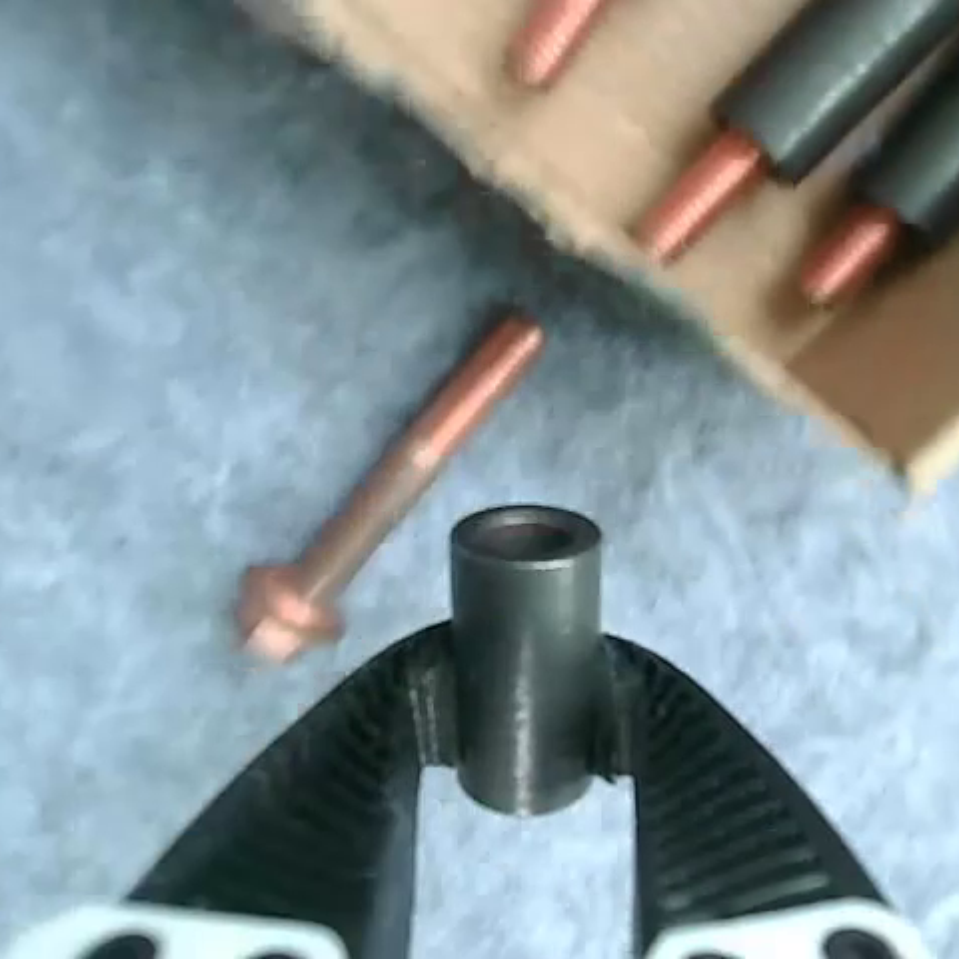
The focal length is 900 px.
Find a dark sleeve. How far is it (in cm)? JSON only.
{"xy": [528, 602], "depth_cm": 10.4}
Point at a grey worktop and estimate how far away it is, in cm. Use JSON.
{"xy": [96, 300], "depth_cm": 14.9}
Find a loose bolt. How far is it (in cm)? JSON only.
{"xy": [396, 498], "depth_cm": 15.3}
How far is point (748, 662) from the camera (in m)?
0.177
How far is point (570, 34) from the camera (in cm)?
12.9
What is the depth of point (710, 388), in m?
0.158
